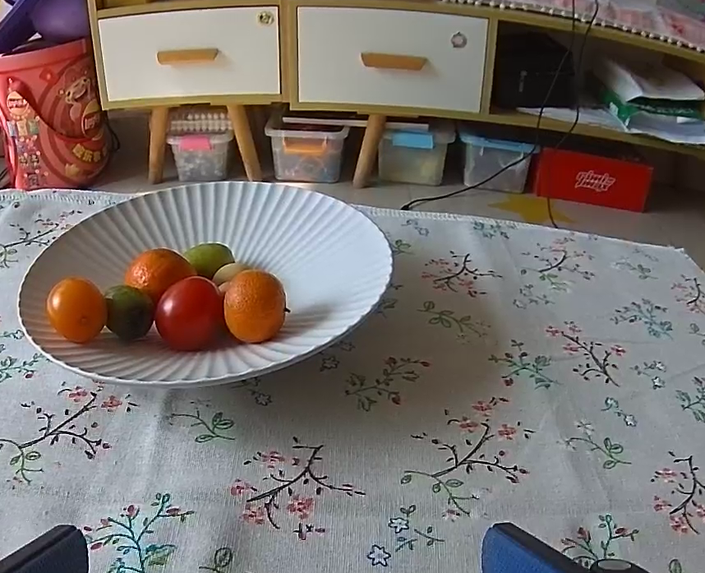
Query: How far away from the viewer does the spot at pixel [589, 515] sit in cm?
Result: Approximately 24.9 centimetres.
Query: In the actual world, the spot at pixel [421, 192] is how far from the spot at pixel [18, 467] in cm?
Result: Approximately 112.5 centimetres.
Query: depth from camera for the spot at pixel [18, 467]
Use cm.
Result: Depth: 24.6 centimetres.
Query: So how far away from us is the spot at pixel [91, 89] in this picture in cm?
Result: Around 120.7 centimetres.
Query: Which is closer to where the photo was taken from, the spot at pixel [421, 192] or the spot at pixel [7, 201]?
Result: Looks like the spot at pixel [7, 201].
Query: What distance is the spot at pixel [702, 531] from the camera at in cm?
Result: The camera is 24.1 centimetres from the spot at pixel [702, 531].
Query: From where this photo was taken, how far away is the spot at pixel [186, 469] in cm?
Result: Close to 25.2 centimetres.
